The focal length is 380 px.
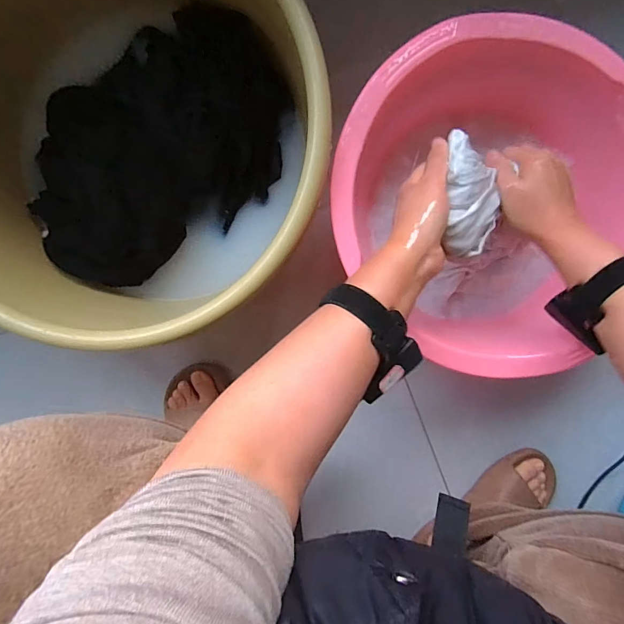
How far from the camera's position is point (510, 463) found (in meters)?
0.596

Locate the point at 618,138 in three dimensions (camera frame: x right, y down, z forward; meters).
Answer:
(0.365, -0.206, 0.409)

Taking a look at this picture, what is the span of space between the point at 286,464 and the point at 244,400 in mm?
50

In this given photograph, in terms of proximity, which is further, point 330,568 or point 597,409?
point 597,409

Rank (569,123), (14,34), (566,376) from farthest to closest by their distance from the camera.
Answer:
(566,376) > (14,34) > (569,123)

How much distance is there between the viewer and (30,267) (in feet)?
2.024

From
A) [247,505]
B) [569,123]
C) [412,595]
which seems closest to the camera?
[412,595]

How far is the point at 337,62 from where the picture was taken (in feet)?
2.308

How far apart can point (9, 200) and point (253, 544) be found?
603 millimetres

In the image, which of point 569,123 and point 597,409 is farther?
point 597,409

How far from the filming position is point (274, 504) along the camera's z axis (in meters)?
0.232

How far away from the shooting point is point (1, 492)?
0.208 m

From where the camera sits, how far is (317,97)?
380mm

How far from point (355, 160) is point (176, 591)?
1.264ft

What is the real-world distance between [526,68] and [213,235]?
0.457 metres

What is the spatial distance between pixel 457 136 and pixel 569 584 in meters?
0.370

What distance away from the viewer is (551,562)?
0.273 metres

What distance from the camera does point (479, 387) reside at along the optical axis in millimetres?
609

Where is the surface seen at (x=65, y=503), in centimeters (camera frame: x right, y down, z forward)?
(-12.7, 10.0, 21.8)

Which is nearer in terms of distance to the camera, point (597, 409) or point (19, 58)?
point (19, 58)

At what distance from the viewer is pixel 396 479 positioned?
0.625 metres

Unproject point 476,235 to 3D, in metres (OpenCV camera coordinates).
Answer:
(0.164, -0.076, 0.357)

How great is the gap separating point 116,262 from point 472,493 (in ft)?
2.085
